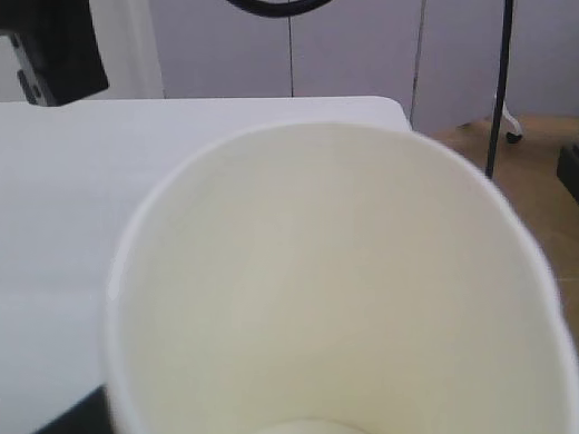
Operator: Quick one: depth of the spot at pixel (80,335) (centimetres)?
Robot: From the lens, the spot at pixel (80,335) is about 28.8 centimetres away.
Operator: Is the spot at pixel (143,119) or the spot at pixel (376,48) the nearer one?
Robot: Checking the spot at pixel (143,119) against the spot at pixel (376,48), the one with less depth is the spot at pixel (143,119).
Operator: What depth would a depth sensor at the camera report for the spot at pixel (43,178) (centimetres)?
Robot: The distance between the lens and the spot at pixel (43,178) is 43.5 centimetres.
